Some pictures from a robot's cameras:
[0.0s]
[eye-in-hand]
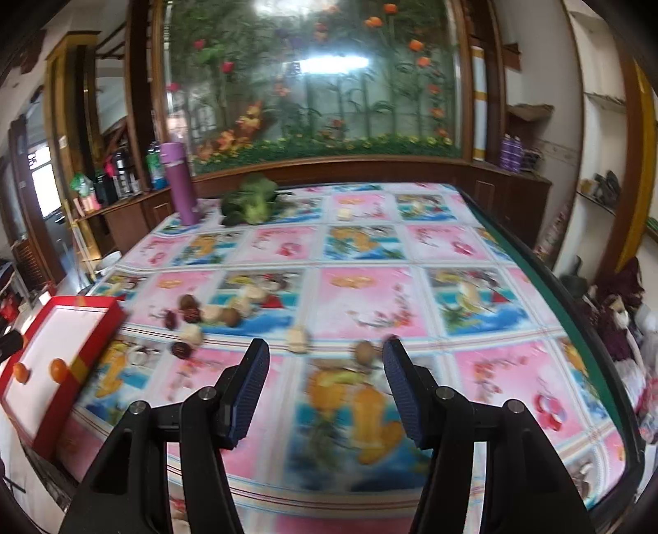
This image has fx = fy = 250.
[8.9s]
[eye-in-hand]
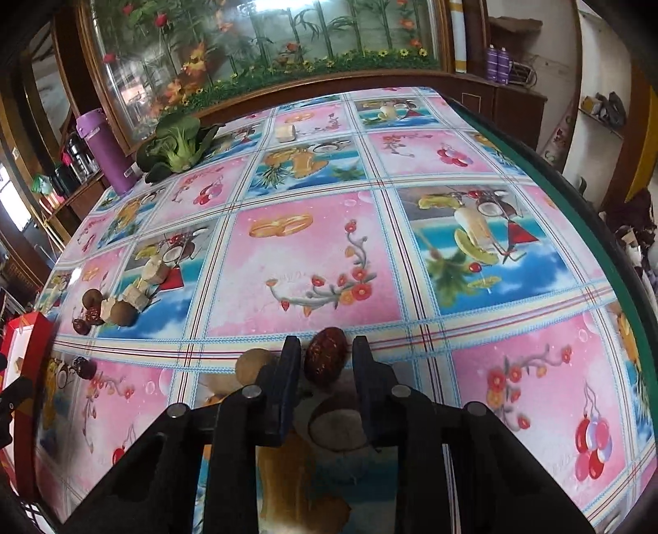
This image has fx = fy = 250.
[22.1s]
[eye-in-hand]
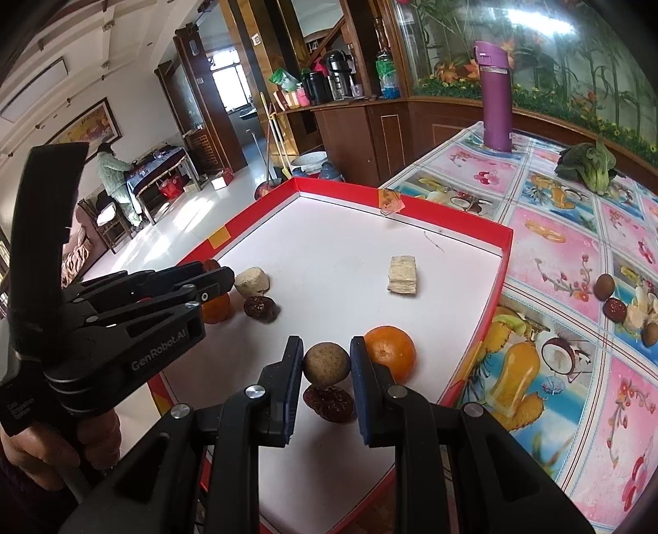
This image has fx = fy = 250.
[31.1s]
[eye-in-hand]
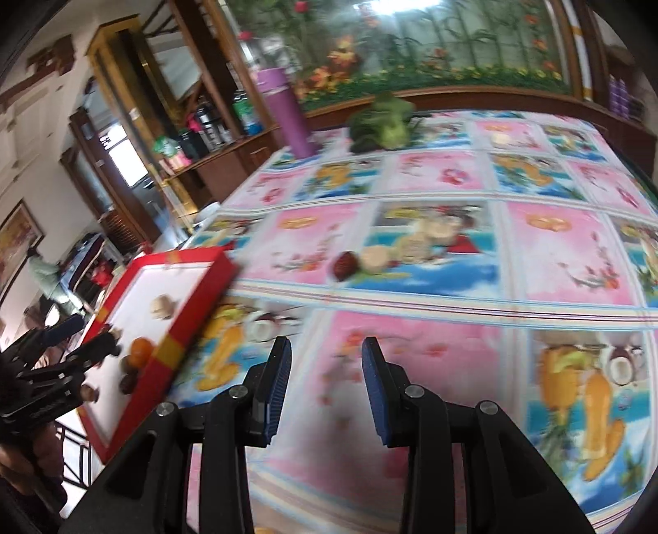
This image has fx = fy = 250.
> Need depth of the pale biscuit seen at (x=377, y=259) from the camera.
About 202 mm.
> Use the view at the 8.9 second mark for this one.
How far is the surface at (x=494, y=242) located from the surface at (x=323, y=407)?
It's about 159 mm.
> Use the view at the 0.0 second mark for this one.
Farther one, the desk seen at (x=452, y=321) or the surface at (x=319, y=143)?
The surface at (x=319, y=143) is the farther one.
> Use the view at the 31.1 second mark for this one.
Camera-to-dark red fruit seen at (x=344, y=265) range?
Maybe 211 mm.
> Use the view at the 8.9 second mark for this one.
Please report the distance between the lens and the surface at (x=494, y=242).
155 mm from the camera.
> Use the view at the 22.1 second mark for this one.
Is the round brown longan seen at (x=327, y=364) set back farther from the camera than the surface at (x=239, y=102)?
no
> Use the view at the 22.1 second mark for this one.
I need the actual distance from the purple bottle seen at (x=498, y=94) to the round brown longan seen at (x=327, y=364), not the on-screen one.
Roughly 510 mm in a straight line.
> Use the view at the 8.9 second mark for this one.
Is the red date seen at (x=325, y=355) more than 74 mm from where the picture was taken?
yes
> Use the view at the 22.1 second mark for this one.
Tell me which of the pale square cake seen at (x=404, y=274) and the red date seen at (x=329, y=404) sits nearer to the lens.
The red date is closer to the camera.
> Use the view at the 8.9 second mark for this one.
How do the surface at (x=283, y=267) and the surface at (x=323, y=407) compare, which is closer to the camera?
The surface at (x=323, y=407) is closest.
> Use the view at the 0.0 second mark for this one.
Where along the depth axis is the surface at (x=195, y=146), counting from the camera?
Its depth is about 1237 mm.
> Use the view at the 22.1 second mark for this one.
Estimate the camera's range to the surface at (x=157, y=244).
The camera is 2240 mm from the surface at (x=157, y=244).
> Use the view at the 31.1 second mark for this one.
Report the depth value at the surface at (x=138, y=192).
The surface at (x=138, y=192) sits about 3349 mm away.
